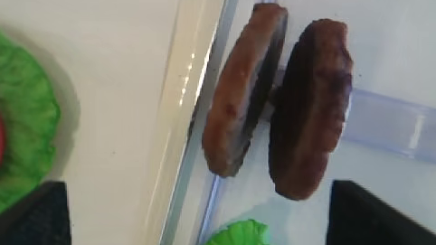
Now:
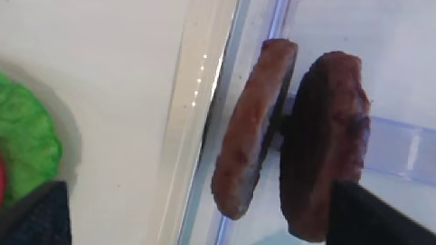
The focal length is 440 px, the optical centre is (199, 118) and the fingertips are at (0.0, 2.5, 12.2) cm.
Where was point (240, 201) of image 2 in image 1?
[228, 154]
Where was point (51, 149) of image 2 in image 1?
[49, 112]
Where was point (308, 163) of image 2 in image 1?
[295, 122]
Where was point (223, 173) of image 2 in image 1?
[213, 126]
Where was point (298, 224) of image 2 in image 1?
[284, 182]
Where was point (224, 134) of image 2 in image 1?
[215, 90]
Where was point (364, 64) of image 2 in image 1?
[349, 30]
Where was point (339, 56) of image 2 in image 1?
[326, 22]
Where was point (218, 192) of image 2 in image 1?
[208, 146]
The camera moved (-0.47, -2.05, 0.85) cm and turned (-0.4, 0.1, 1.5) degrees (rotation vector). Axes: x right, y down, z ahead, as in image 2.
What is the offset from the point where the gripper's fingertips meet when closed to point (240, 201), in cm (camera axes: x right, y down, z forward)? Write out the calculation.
Same point in image 1: (228, 154)
Lens distortion: small
Corrected for the turn = (228, 154) rotated by (0.4, -0.1, -1.5) degrees = (228, 150)
Parallax in y = 150 - 201 = -51 px
Pixels from centre = 150 - 118 = 32 px
Depth = (focal length · move down - pixels from centre · move ahead) / parallax = (440 · (-2.05) - 32 · 0.85) / (-51) = (-902 - 27.2) / (-51) = -929.2 / (-51) = 18.2 cm
Right of the camera = (x - centre x) · depth / focal length = (240 - 199) · 18.2 / 440 = 1.7 cm
Down from the camera = (y - centre y) · depth / focal length = (201 - 118) · 18.2 / 440 = 3.4 cm
From the fingertips = (right, down, depth) - fingertips = (1.7, 3.4, 18.2) - (0.0, 2.5, 12.2) = (1.7, 0.9, 6.0) cm
Between the fingers? no
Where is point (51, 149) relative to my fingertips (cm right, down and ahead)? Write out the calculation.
Same point in image 1: (49, 112)
Lens distortion: small
Corrected for the turn = (49, 112) rotated by (0.4, -0.1, -1.5) degrees = (48, 113)
Parallax in y = 113 - 149 = -36 px
Pixels from centre = 113 - 118 = -5 px
Depth = (focal length · move down - pixels from centre · move ahead) / parallax = (440 · (-2.05) - (-5) · 0.85) / (-36) = (-902 - (-4.25)) / (-36) = -897.75 / (-36) = 24.9 cm
Right of the camera = (x - centre x) · depth / focal length = (51 - 199) · 24.9 / 440 = -8.4 cm
Down from the camera = (y - centre y) · depth / focal length = (149 - 118) · 24.9 / 440 = 1.8 cm
From the fingertips = (right, down, depth) - fingertips = (-8.4, 1.8, 24.9) - (0.0, 2.5, 12.2) = (-8.4, -0.7, 12.7) cm
Between the fingers? no
